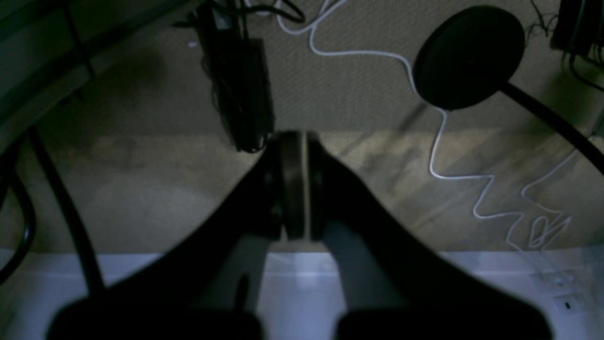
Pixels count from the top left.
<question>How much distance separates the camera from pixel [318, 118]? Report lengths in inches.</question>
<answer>About 25.1 inches</answer>
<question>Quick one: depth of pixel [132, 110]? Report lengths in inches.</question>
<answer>About 23.3 inches</answer>
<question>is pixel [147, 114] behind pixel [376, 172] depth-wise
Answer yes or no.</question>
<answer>No</answer>
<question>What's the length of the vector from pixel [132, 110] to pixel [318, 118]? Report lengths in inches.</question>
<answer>About 17.0 inches</answer>
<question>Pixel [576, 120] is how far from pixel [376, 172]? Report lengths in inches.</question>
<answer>About 21.0 inches</answer>
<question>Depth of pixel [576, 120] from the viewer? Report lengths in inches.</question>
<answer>About 26.4 inches</answer>
